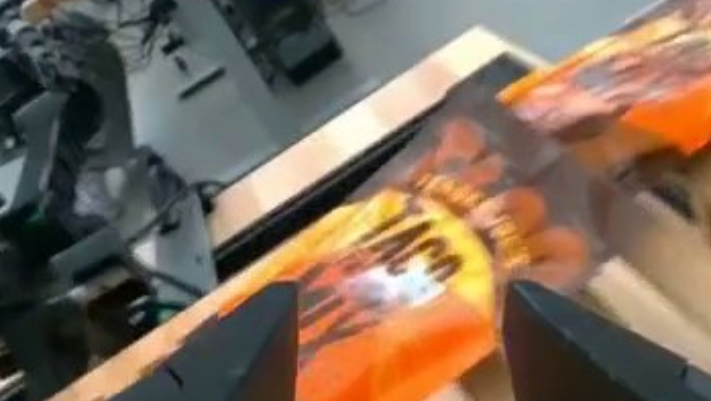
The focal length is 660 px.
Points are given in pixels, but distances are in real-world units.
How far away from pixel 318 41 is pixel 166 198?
1.928m

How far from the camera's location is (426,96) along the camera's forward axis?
602mm

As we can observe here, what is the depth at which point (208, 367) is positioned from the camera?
0.072 m

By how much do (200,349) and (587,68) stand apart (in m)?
0.185

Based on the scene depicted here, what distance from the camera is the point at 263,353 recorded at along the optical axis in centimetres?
7.6

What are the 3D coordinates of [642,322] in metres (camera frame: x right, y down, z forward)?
(0.073, 0.031, 0.168)

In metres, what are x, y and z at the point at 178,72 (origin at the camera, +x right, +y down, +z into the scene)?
(-0.869, -0.629, 3.203)

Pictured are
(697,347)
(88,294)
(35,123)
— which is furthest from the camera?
(35,123)

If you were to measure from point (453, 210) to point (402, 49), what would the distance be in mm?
2184

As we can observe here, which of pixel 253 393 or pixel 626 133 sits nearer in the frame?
pixel 253 393

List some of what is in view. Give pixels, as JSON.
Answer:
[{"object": "packets", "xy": [410, 277]}]

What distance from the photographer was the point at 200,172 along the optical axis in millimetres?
2319

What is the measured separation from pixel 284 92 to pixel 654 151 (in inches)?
92.91

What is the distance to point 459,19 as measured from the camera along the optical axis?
228.3cm

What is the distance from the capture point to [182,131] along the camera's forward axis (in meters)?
2.672

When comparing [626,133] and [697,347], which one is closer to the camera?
[697,347]

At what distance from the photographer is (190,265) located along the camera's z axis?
539 millimetres

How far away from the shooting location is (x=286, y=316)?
0.290 ft
